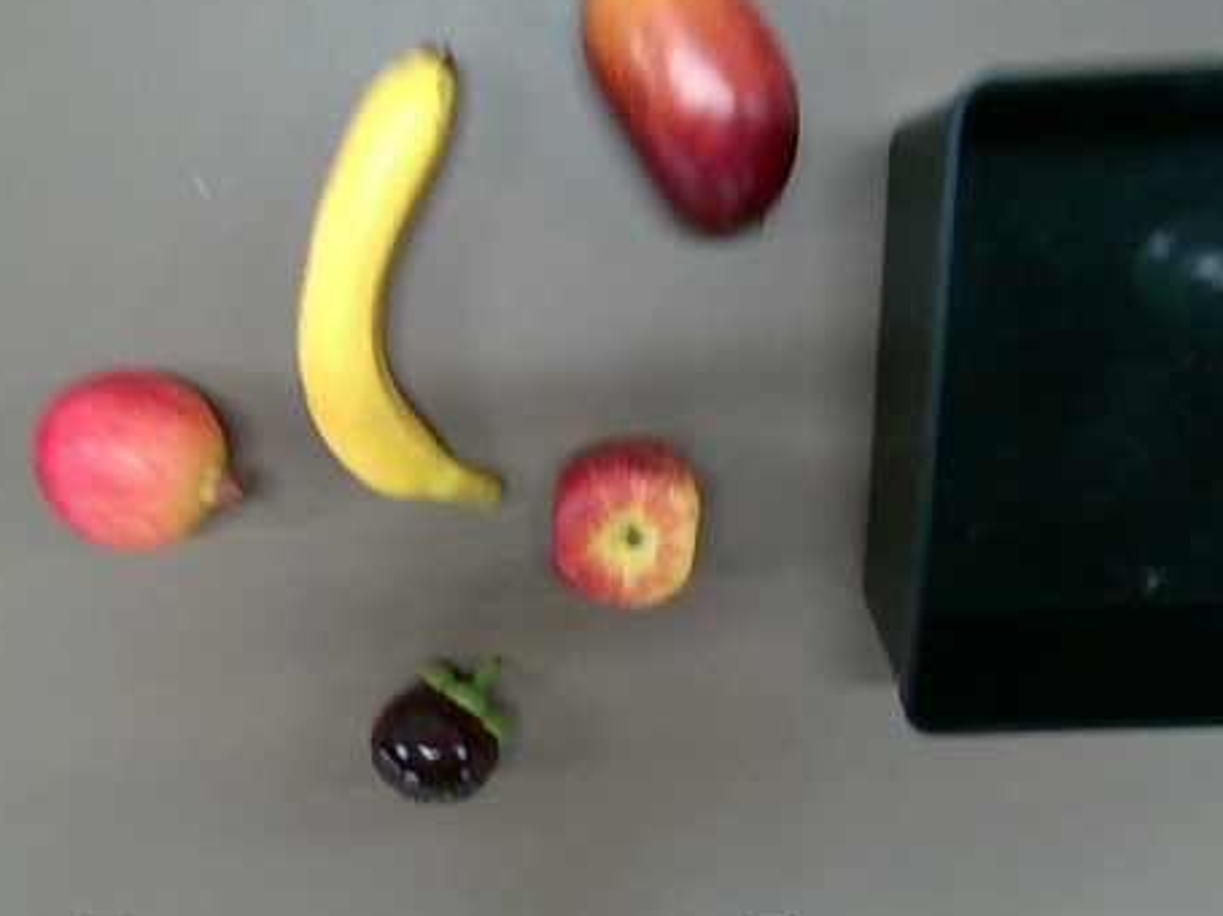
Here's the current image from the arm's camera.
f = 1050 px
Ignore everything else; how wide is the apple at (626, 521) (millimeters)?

Close to 59 mm.

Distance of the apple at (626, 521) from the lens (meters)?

It's 0.424 m away.

